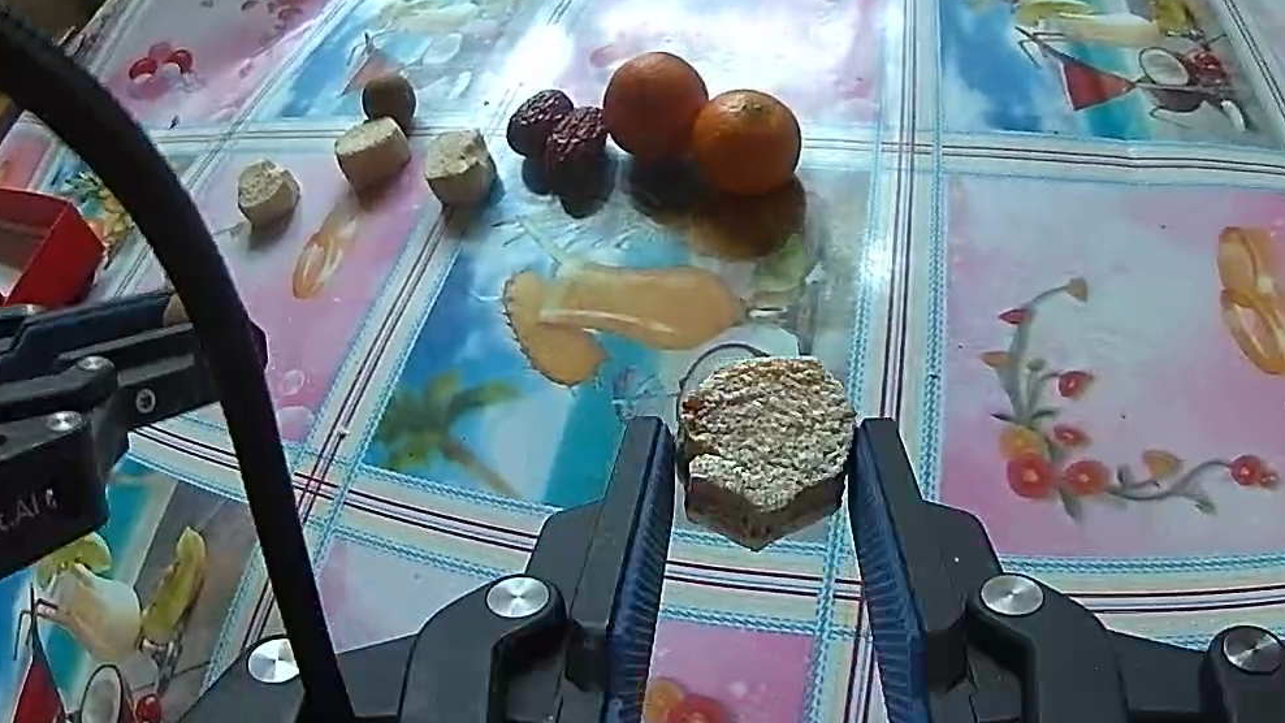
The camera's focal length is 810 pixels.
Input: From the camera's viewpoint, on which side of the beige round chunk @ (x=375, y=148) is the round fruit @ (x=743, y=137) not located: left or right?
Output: left
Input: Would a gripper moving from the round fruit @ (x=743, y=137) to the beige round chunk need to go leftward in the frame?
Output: yes
